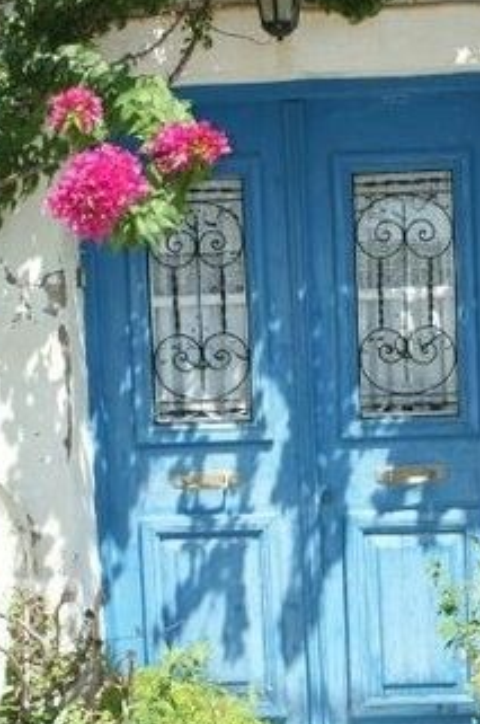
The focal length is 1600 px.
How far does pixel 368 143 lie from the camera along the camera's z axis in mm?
5518

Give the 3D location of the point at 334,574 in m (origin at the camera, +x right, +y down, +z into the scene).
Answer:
(0.33, 0.75, 5.63)

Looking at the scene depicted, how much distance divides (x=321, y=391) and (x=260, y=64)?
1137 millimetres

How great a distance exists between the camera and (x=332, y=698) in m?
5.67

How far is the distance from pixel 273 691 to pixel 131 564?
2.23 feet

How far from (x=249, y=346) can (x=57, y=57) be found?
3.96ft

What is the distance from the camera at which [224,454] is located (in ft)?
18.5

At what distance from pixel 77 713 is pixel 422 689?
4.78ft

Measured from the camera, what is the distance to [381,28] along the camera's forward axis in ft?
17.4

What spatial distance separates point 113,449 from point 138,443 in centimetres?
9

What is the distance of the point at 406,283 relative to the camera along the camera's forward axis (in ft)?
18.2

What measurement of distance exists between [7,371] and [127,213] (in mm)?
1225

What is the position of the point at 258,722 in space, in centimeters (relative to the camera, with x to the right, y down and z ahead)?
(5, 110, 487)

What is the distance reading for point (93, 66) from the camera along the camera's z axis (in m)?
4.99

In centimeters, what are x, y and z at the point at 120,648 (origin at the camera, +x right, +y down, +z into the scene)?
(-43, 102, 572)

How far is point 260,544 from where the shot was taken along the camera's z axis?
565cm

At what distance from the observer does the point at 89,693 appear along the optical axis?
520 cm

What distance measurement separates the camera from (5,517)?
18.0 feet
